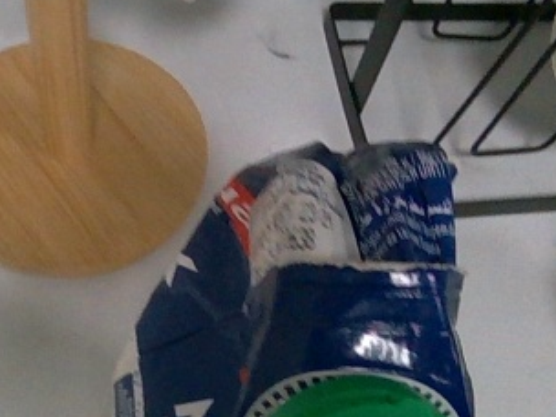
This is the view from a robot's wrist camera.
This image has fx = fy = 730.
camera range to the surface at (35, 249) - 12 in
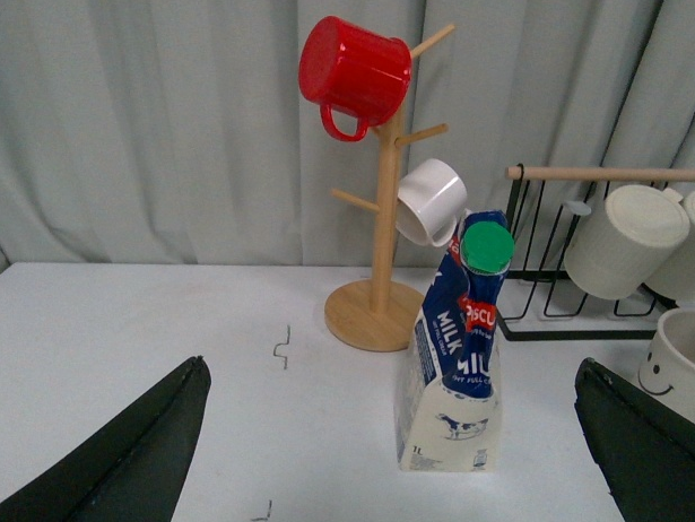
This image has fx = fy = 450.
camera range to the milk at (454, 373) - 11 in
